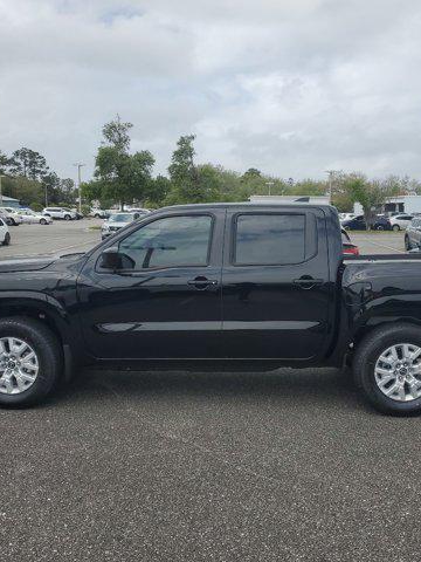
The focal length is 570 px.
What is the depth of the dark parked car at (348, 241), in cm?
777.7
